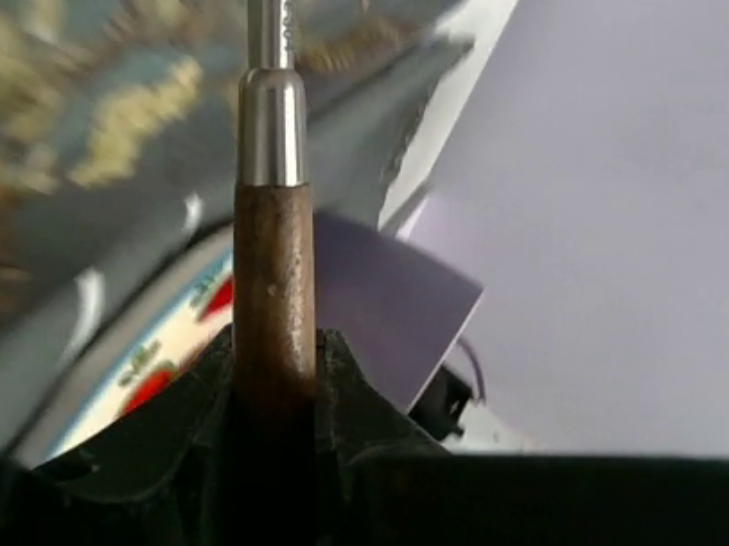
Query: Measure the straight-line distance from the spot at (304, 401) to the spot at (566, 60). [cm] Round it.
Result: 71 cm.
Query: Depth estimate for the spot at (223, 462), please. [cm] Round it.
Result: 10 cm.
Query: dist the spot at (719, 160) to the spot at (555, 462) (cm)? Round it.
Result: 78 cm.
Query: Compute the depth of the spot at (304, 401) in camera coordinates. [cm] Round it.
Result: 10 cm.
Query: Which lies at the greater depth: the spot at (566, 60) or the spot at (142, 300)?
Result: The spot at (566, 60).
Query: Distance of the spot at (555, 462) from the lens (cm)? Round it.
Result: 4 cm.
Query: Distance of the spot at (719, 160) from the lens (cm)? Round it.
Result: 73 cm.
